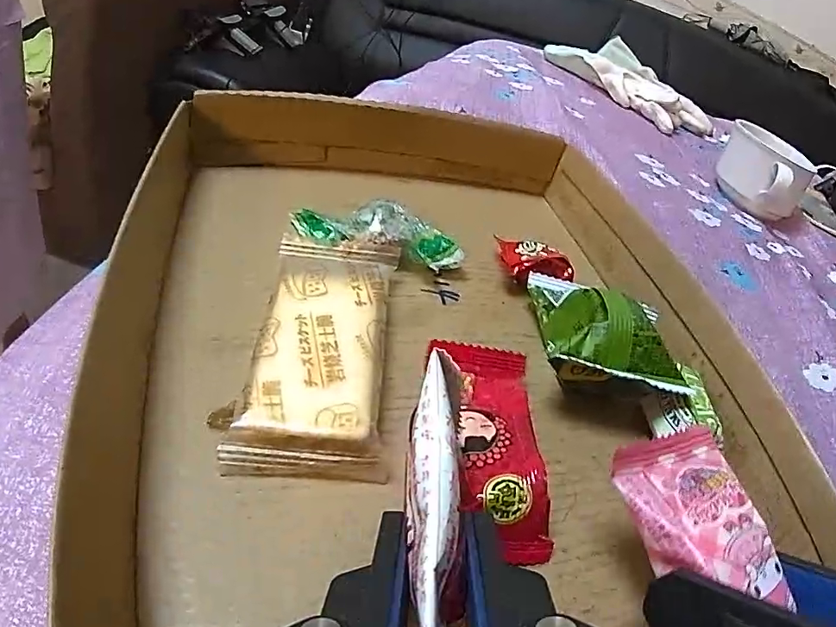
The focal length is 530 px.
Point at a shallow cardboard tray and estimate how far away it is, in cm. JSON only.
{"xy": [185, 561], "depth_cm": 11.7}
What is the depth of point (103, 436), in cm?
10.8
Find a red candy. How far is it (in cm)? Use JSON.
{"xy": [520, 257], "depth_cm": 21.0}
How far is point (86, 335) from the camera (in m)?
0.107
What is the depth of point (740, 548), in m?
0.110
